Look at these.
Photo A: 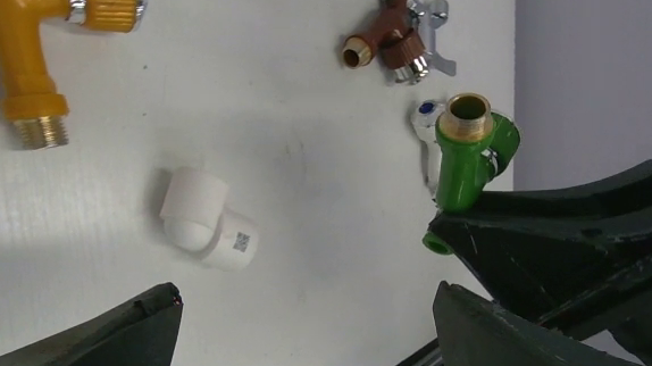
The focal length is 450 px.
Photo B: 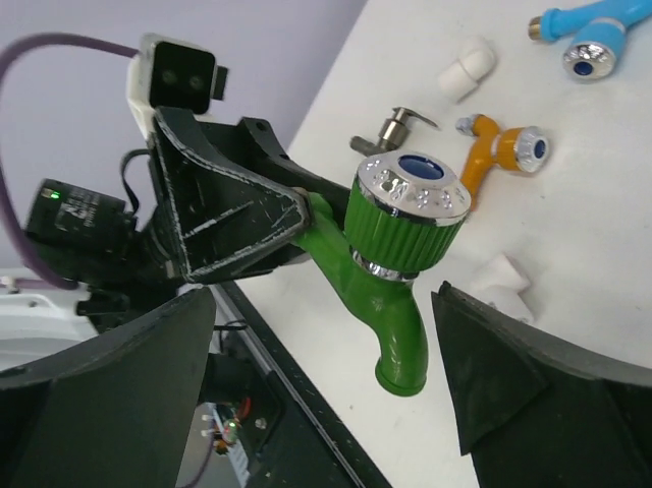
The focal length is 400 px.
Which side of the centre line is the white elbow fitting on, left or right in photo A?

left

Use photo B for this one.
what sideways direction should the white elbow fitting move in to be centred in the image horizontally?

left

